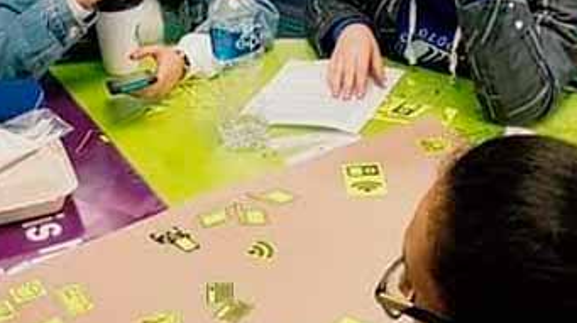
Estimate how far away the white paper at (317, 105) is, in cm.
188.2
